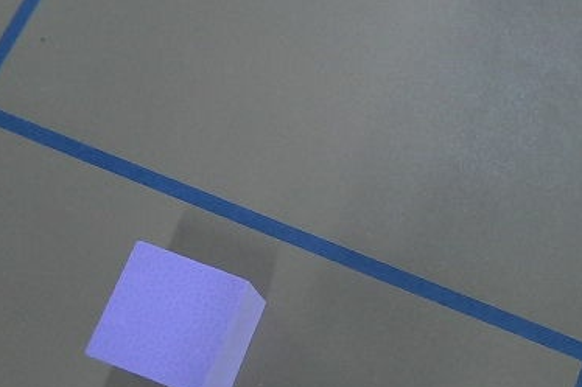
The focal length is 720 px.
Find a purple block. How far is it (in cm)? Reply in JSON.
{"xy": [179, 320], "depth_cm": 35.1}
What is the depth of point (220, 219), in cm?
42.6
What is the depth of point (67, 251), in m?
0.422
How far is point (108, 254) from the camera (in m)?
0.422
